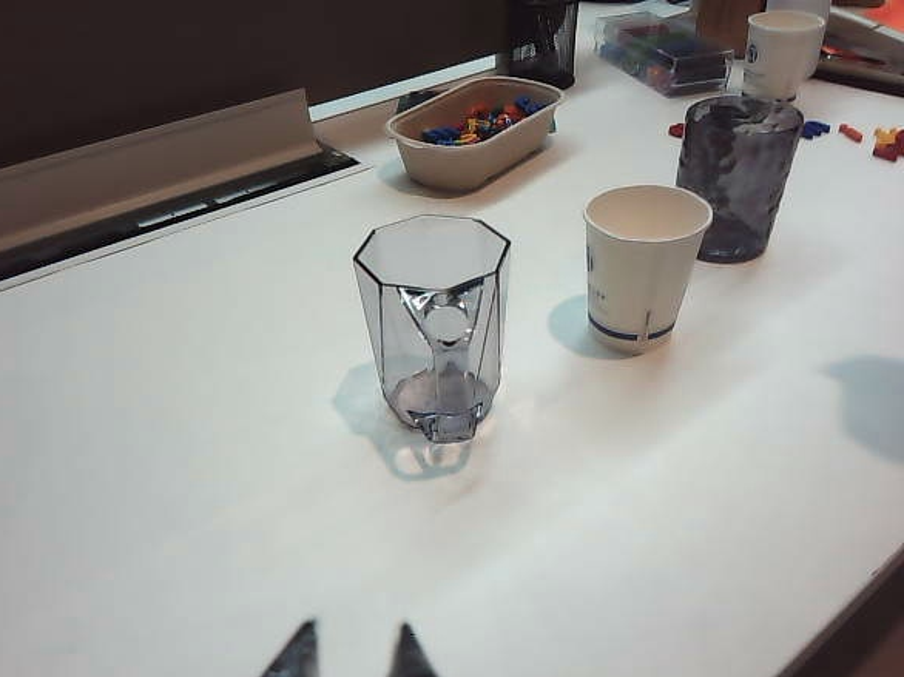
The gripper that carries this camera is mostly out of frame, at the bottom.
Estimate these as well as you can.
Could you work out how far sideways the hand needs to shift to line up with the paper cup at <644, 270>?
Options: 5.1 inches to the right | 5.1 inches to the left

5.1 inches to the right

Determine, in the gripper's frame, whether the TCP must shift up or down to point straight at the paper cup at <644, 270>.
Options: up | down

down

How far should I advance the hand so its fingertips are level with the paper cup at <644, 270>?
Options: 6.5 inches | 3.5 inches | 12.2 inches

12.2 inches

